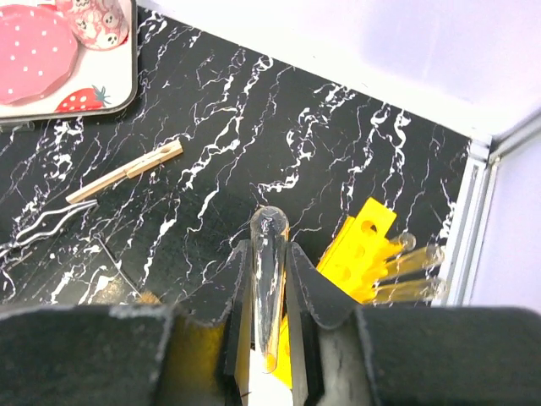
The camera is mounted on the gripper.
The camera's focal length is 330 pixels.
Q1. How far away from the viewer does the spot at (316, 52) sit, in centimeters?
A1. 57.2 cm.

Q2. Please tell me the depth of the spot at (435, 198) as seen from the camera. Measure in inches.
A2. 20.1 in.

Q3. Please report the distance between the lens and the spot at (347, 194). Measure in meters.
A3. 0.504 m.

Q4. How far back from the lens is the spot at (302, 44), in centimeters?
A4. 57.2 cm.

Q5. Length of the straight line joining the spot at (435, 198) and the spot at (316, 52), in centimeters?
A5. 31.7 cm.

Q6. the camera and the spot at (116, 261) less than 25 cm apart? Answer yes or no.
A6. No.

